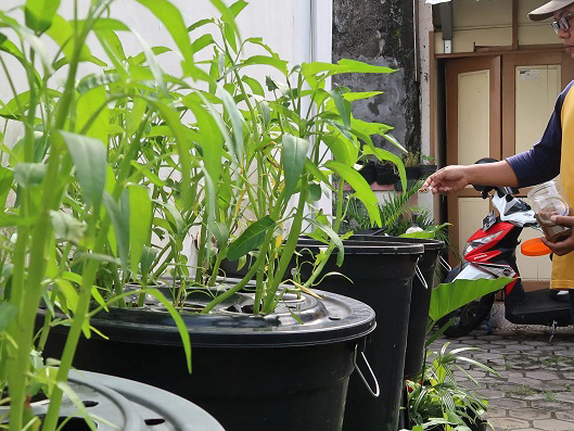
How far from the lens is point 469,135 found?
786cm

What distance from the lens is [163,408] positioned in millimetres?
850

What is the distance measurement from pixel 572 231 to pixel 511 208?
341 centimetres

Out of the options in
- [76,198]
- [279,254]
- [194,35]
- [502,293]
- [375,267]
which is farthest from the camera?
[502,293]

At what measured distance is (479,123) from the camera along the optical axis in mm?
7838

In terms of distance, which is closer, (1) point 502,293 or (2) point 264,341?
(2) point 264,341

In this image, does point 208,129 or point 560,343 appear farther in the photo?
point 560,343

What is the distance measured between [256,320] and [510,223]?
497 cm

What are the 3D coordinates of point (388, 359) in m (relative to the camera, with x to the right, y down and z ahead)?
(0.27, 0.38, 2.23)

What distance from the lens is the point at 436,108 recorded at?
25.5 feet

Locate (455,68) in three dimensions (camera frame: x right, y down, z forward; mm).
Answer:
(1547, -1347, 7941)

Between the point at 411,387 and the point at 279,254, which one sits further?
the point at 411,387

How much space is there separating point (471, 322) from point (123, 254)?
609 cm

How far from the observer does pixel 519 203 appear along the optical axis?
19.7 feet

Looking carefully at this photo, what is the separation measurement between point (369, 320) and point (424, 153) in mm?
6419

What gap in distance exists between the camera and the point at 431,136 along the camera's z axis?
25.0 ft

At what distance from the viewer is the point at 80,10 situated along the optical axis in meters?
1.87

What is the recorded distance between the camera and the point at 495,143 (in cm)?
770

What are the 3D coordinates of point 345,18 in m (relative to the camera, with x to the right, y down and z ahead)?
(0.53, -1.78, 7.83)

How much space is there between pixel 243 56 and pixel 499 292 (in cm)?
454

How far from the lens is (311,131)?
1415 millimetres

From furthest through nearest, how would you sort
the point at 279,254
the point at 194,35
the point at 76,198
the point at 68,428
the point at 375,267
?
the point at 194,35
the point at 375,267
the point at 279,254
the point at 76,198
the point at 68,428

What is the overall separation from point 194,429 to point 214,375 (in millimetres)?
391
